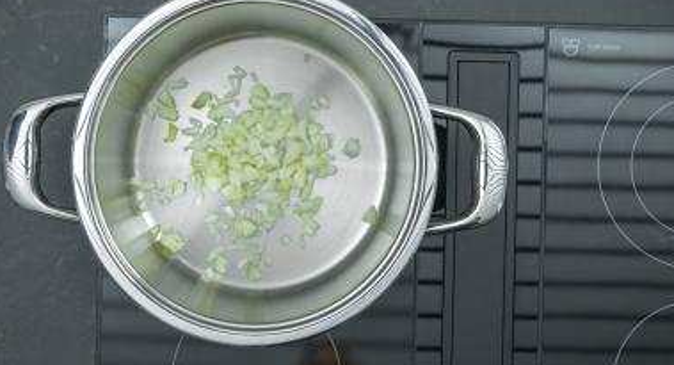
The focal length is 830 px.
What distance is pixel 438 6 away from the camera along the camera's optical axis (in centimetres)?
96

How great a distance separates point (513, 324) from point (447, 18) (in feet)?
1.14

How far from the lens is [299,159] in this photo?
889 mm

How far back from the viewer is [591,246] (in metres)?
0.91

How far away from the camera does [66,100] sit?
2.61 feet

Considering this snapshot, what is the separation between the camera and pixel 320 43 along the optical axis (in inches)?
35.6

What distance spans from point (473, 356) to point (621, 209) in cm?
23

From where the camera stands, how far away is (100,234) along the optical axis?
31.0 inches

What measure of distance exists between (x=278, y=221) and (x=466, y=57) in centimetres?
26

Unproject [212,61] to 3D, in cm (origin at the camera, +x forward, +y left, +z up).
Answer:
(91, 14, 13)

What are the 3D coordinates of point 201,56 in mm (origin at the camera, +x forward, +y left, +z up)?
(902, 148, 138)

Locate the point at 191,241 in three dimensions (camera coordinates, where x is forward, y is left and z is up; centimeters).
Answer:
(90, 16, -6)

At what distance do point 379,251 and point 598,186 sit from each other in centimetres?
25

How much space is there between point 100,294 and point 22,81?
10.6 inches

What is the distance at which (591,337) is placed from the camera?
36.0 inches

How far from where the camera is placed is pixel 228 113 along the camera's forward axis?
89cm

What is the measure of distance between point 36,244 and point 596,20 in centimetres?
70

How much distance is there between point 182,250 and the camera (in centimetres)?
90
